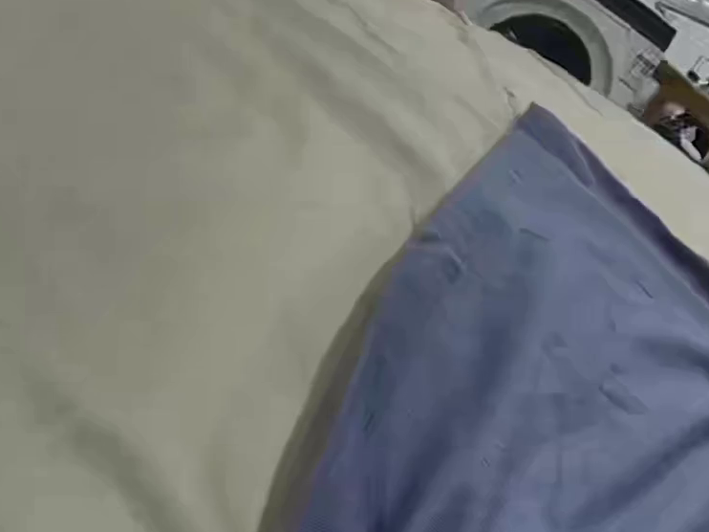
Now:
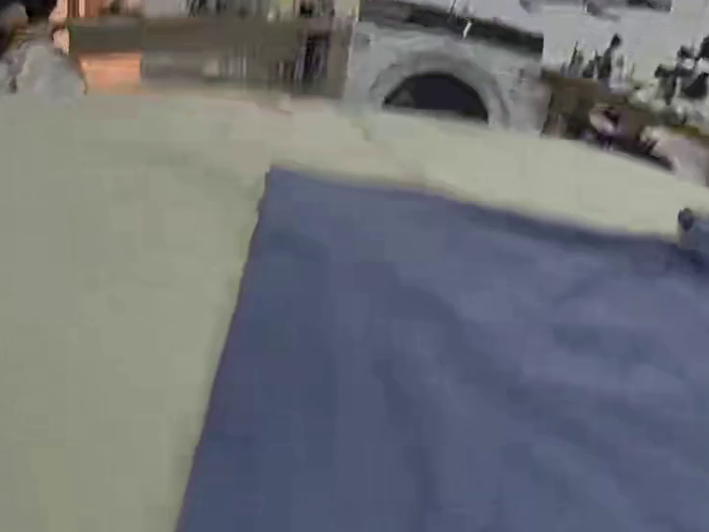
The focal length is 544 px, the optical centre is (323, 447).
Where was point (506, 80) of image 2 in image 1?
[622, 58]
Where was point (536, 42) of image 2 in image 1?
[665, 34]
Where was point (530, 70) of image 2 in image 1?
[649, 58]
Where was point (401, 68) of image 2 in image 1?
[523, 2]
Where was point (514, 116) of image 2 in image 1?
[616, 93]
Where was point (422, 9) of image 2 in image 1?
out of view
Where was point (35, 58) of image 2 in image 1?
out of view
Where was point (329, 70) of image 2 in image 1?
out of view
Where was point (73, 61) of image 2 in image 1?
out of view
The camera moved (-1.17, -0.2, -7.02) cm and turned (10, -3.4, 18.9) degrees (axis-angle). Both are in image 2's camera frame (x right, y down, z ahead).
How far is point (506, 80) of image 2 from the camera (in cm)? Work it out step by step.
Same point in image 1: (622, 58)
Lens distortion: too large to triangulate
Depth: about 135.0 cm
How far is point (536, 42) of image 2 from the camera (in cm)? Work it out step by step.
Same point in image 1: (665, 34)
Lens distortion: too large to triangulate
Depth: about 126.7 cm
